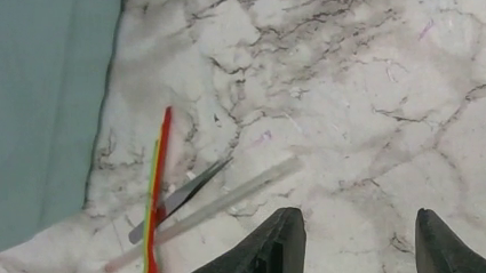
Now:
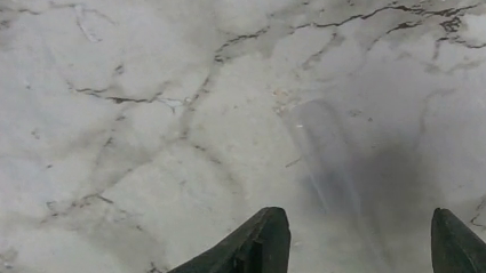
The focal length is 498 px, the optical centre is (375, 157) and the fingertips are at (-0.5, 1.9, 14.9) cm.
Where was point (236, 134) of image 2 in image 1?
[470, 148]
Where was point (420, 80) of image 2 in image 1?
out of view
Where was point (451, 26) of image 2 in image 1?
out of view
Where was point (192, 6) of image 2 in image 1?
[457, 64]
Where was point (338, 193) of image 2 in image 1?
out of view
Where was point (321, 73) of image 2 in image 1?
out of view
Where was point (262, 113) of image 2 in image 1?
out of view
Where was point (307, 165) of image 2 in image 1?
out of view
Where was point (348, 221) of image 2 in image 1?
out of view
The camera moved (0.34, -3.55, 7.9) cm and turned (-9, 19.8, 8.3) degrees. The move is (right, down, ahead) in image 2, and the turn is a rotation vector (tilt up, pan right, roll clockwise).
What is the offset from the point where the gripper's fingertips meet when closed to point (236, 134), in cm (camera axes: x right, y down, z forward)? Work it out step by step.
Match in image 1: (470, 148)
Lens distortion: small
Corrected for the turn = (470, 148) rotated by (9, -19.8, -8.3) degrees = (288, 67)
Disparity in y = 67 − 134 = -67 px
Pixels from centre = 67 − 157 = -90 px
Depth = (focal length × move down − pixels from centre × move ahead) / disparity = (498 × (-3.55) − (-90) × 7.9) / (-67) = (-1767.9 − (-711)) / (-67) = -1056.9 / (-67) = 15.8 cm
Right of the camera = (x − centre x) × depth / focal length = (236 − 375) × 15.8 / 498 = -4.4 cm
Down from the camera = (y − centre y) × depth / focal length = (134 − 157) × 15.8 / 498 = -0.7 cm
From the fingertips = (right, down, depth) − fingertips = (-4.4, -0.7, 15.8) − (-0.5, 1.9, 14.9) = (-3.9, -2.6, 0.9) cm
Would closing now pinch that exact spot? no
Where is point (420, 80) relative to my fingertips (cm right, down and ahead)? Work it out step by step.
Match in image 1: out of view, so can't triangulate
Depth by eye ≈ 15.2 cm
Right of the camera = (x − centre x) × depth / focal length = (420 − 375) × 15.2 / 498 = 1.4 cm
Down from the camera = (y − centre y) × depth / focal length = (80 − 157) × 15.2 / 498 = -2.4 cm
From the fingertips = (right, down, depth) − fingertips = (1.4, -2.4, 15.2) − (-0.5, 1.9, 14.9) = (1.9, -4.3, 0.3) cm
Would closing now pinch that exact spot? no
